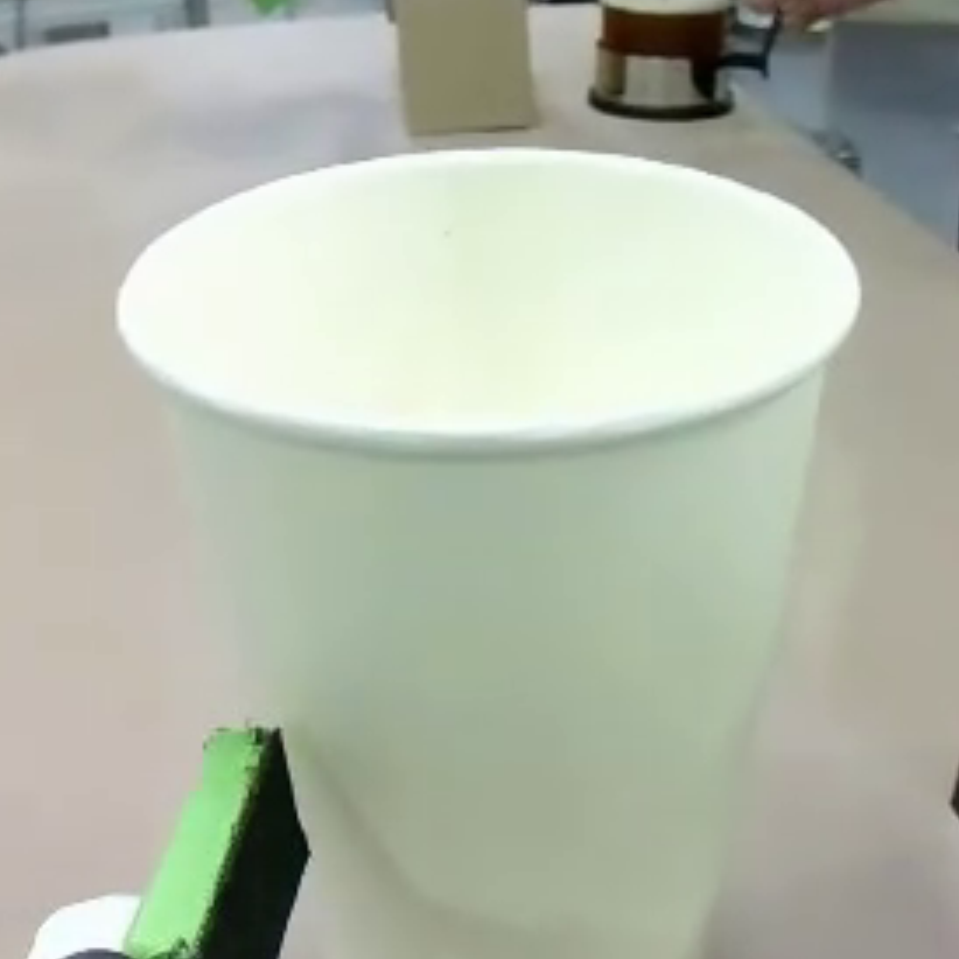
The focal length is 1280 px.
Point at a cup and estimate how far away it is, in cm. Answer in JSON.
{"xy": [495, 607], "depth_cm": 12.6}
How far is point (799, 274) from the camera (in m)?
0.159
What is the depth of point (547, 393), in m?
0.203
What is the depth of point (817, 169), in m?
0.714
